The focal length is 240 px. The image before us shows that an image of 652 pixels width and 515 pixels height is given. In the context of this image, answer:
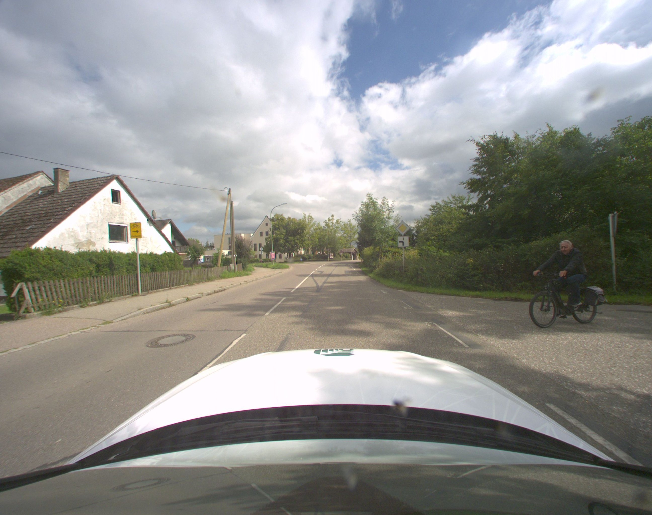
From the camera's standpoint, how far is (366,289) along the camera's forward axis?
11.3 meters

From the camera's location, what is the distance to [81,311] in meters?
7.06

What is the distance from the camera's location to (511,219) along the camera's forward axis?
11.5 m

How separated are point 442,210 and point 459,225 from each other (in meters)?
9.26

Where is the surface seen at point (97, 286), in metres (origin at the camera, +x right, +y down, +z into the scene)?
(-7.74, 0.98, 8.12)

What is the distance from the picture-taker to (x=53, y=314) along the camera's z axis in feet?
21.9

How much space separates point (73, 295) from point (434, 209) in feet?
88.1

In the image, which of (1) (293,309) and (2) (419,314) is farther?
(1) (293,309)

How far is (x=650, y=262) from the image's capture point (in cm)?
795

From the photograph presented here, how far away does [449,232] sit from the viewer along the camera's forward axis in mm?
22325

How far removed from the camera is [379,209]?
2014 cm

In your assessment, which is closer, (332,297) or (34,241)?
(332,297)

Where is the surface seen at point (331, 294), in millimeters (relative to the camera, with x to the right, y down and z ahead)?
(32, 1544, 10010)

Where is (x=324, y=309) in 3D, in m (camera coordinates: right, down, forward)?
(-0.18, 1.54, 7.18)

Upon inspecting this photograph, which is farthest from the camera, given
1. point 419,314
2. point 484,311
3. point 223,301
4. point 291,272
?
point 291,272

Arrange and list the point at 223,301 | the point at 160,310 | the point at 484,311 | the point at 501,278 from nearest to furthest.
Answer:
the point at 484,311 → the point at 160,310 → the point at 223,301 → the point at 501,278

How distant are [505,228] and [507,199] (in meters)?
3.26

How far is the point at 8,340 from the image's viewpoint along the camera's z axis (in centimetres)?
464

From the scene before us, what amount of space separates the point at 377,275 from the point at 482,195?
27.1 feet

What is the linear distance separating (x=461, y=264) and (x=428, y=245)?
34.4 ft

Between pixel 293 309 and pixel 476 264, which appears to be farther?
pixel 476 264

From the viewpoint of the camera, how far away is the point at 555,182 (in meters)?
11.7

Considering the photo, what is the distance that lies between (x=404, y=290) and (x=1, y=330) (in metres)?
11.9
